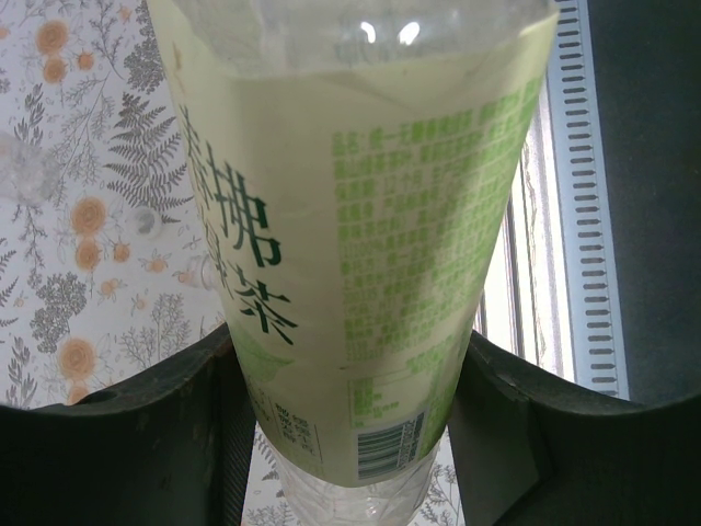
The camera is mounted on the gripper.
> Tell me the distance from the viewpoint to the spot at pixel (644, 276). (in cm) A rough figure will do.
Roughly 36 centimeters.
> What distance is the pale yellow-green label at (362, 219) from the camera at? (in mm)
Roughly 55 millimeters.
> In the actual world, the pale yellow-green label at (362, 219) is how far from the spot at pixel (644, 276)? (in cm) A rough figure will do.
Roughly 39 centimeters.
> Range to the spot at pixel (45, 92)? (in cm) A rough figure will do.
Roughly 47 centimeters.
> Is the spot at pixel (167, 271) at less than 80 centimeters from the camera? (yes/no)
Yes.
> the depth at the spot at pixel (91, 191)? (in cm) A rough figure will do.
Roughly 45 centimeters.
